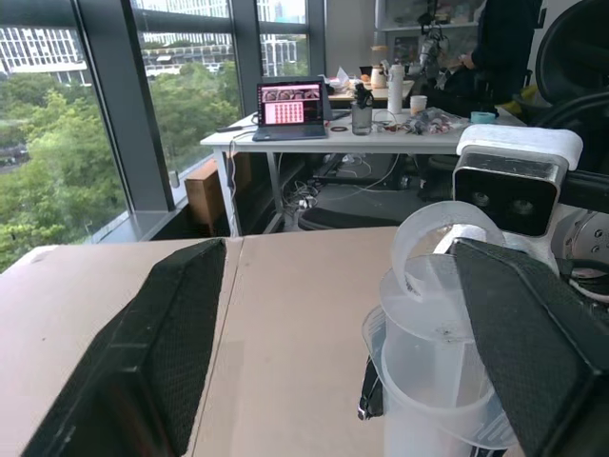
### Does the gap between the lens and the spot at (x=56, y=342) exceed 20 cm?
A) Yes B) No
A

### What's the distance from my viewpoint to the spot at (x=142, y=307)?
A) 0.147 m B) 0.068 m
B

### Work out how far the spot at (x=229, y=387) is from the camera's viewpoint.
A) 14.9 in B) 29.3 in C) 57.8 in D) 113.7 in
A

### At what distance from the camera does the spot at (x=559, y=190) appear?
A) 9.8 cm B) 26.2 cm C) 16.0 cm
C

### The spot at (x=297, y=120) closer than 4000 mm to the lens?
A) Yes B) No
A

